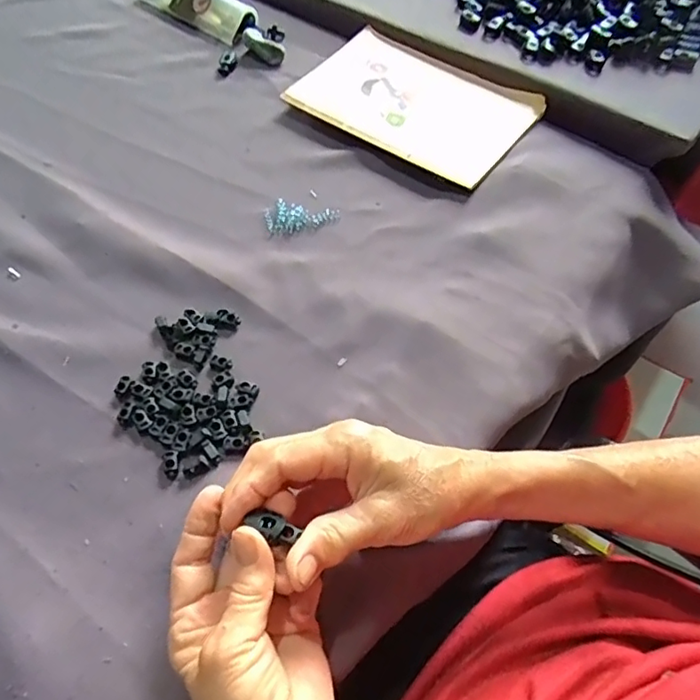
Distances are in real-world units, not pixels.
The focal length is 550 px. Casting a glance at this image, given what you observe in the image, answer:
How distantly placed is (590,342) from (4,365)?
43.4 cm

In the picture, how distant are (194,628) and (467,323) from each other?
0.257 metres

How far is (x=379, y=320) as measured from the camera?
0.402 meters

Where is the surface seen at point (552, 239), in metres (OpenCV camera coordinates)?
(0.162, -0.089, 0.445)

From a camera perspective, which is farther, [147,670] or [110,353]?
[110,353]

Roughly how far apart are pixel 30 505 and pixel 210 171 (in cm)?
30.6

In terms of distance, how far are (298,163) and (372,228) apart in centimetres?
10.7

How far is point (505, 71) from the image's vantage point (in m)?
0.536

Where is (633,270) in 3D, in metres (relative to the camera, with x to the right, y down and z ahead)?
(0.242, -0.068, 0.473)

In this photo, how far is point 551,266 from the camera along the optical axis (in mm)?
432

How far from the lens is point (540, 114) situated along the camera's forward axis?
20.40 inches

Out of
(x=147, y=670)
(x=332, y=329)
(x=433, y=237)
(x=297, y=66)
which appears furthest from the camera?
(x=297, y=66)

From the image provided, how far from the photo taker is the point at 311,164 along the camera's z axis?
1.644 ft

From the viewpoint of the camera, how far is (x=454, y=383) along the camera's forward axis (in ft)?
1.221

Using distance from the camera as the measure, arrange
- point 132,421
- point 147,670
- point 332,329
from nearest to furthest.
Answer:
point 147,670
point 132,421
point 332,329

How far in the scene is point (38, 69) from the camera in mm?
581

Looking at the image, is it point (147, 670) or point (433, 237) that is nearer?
point (147, 670)

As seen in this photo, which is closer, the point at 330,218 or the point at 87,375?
the point at 87,375

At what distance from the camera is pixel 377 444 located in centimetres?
27.5

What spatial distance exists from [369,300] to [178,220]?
176 mm

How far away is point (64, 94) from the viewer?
1.835ft

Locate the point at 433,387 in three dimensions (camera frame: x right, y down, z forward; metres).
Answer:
(0.055, 0.025, 0.369)

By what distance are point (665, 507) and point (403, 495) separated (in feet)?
0.506
